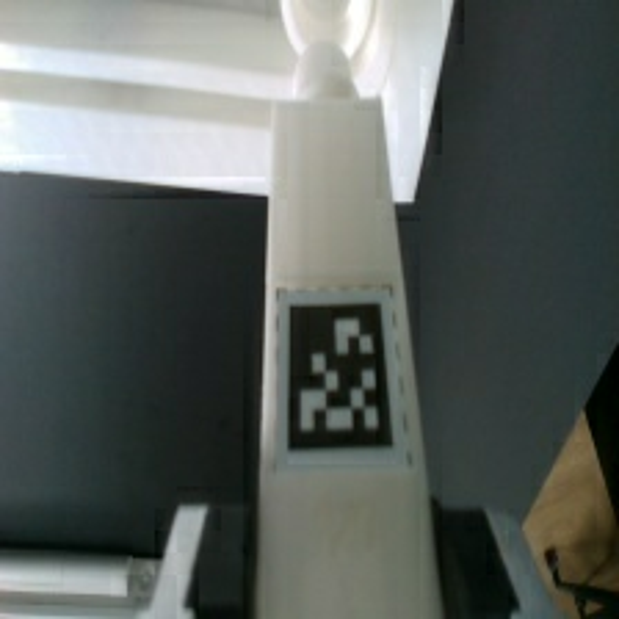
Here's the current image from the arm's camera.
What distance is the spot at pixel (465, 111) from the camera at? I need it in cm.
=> 21.4cm
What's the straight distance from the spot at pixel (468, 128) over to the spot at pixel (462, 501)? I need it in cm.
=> 22.4cm
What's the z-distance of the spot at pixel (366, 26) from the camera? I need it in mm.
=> 162mm
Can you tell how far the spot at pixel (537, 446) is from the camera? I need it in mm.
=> 344mm
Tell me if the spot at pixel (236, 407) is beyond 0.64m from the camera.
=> no
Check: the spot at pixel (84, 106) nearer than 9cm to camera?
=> no
